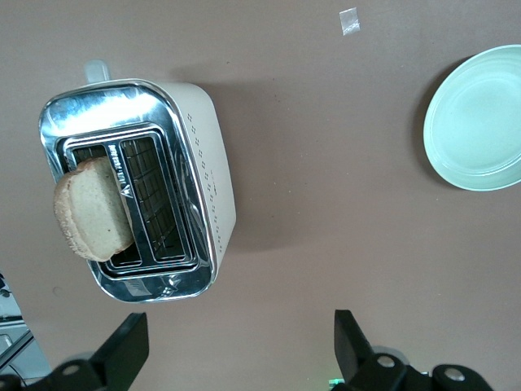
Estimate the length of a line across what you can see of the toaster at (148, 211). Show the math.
Real size ≈ 24.4 cm
Endpoints: (117, 79), (170, 299)
Size in the image = √((170 − 117)² + (299 − 79)²) = 226 px
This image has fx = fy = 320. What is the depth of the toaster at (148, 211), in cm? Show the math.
Depth = focal length × real size / size in the image = 320 × 24.4 / 226 = 34.5 cm
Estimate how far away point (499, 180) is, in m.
0.47
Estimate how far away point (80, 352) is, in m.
0.66
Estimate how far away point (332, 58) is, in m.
0.45
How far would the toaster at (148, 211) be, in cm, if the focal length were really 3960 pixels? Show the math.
Depth = focal length × real size / size in the image = 3960 × 24.4 / 226 = 427.5 cm
